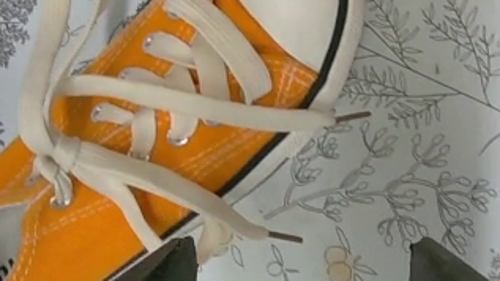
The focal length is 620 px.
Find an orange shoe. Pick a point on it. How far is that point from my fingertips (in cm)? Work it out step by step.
Where the fingertips would meet: at (300, 253), depth ≈ 14.9 cm
Orange shoe: at (138, 149), depth ≈ 23.6 cm
Ahead = object depth - fingertip depth = 23.6 - 14.9 = 8.7 cm
Right of the fingertips ≈ -6.3 cm
Down from the fingertips ≈ -2.9 cm
Distance = sqrt(ahead^2 + right^2 + down^2) = sqrt(8.7^2 + (-6.3)^2 + (-2.9)^2) = 11.1 cm
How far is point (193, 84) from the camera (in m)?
0.235
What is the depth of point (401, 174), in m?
0.275
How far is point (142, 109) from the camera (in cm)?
23.3
